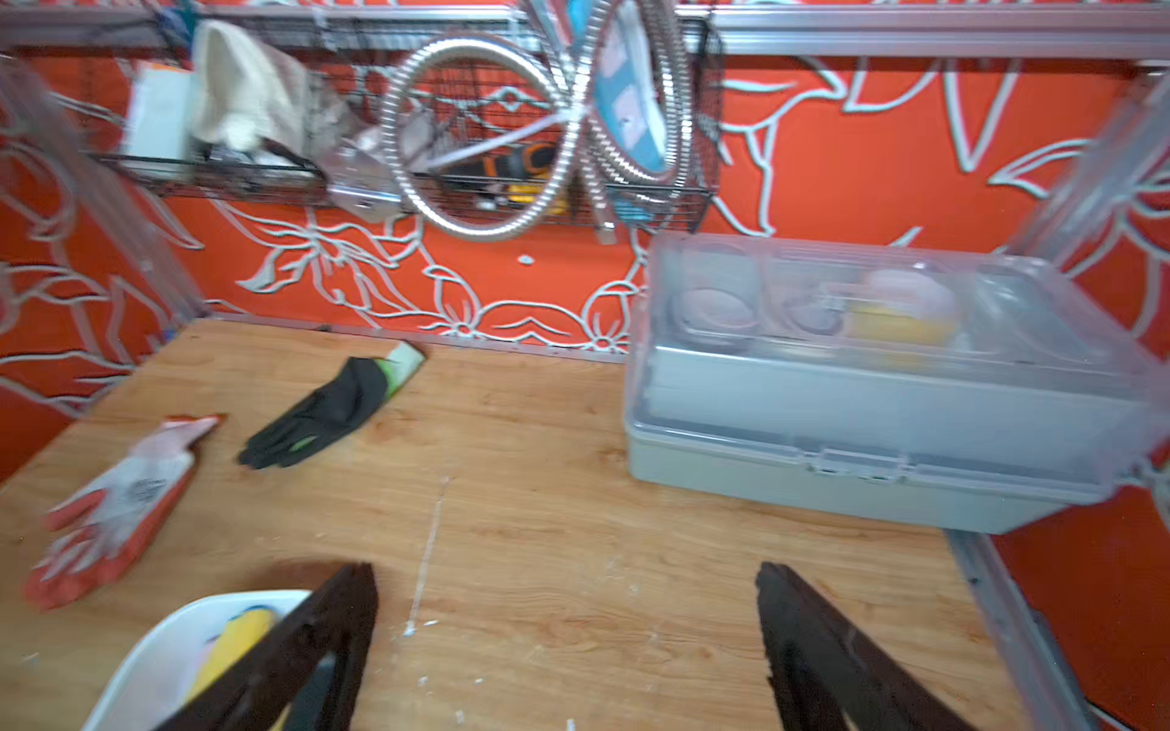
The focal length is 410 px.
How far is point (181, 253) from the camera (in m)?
0.689
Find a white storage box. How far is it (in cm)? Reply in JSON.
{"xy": [891, 384], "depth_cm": 34.3}
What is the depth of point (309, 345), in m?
0.671
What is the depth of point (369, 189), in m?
0.357
